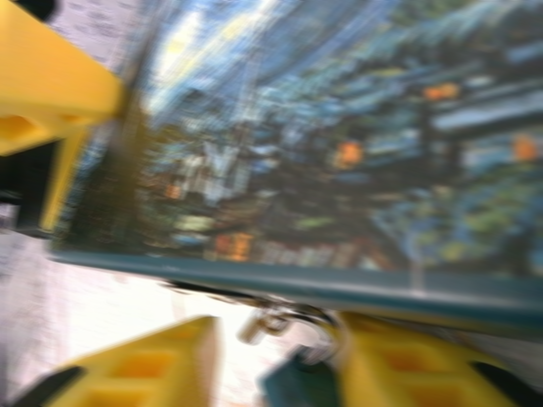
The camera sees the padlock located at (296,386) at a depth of nine centimetres.
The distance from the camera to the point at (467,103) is three centimetres.
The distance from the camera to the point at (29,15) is nine centimetres.
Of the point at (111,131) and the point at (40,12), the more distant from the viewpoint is the point at (40,12).
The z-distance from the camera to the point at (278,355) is twelve centimetres.
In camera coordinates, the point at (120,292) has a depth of twenty-three centimetres.
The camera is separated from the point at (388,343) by seven centimetres.
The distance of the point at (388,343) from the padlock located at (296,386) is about four centimetres.
